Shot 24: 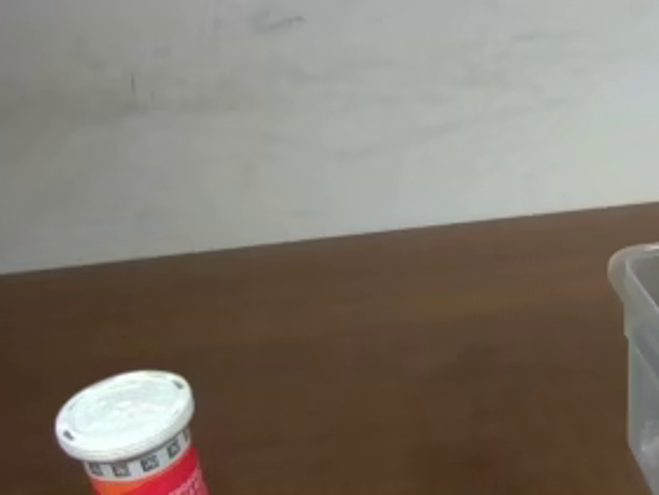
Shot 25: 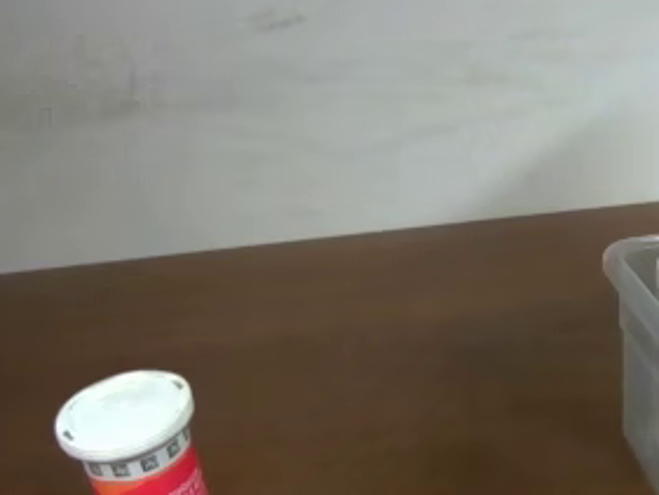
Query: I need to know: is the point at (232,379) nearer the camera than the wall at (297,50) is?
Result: yes
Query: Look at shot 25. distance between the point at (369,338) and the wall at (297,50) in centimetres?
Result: 22.8cm
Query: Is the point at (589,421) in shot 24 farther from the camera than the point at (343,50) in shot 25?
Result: no
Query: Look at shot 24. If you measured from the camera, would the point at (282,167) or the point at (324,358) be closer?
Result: the point at (324,358)
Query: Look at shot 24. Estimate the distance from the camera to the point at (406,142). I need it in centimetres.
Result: 60.5cm
